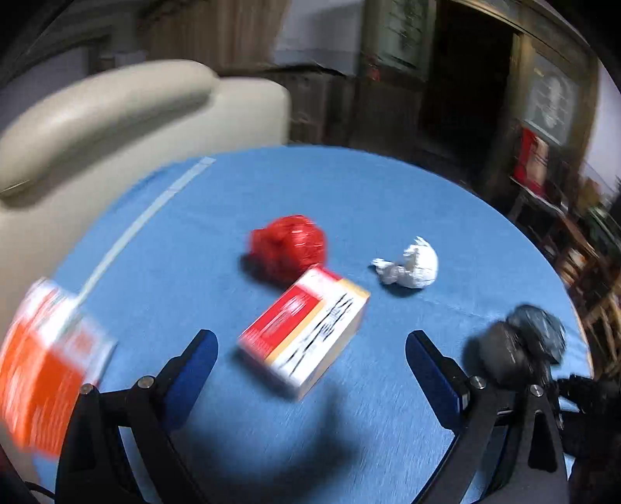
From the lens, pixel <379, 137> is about 1699mm away.
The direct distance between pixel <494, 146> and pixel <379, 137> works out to 1313mm.
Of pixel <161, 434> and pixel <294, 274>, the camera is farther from pixel <294, 274>.
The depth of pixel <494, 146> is 1651mm.
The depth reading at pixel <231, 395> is 145mm.
